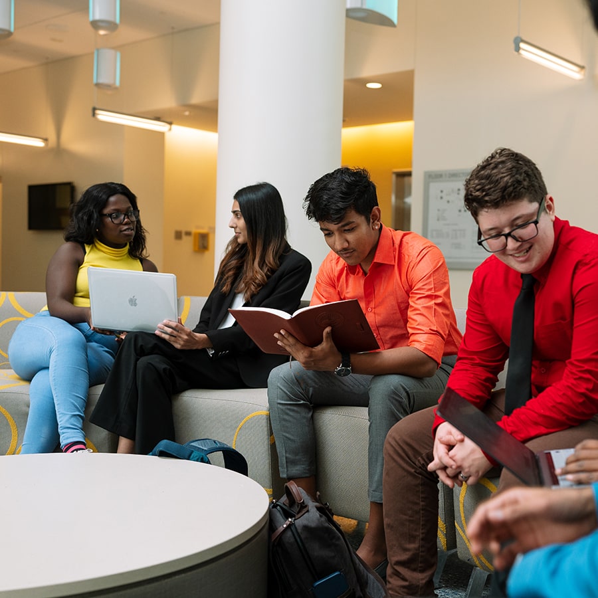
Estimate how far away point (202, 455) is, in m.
2.129
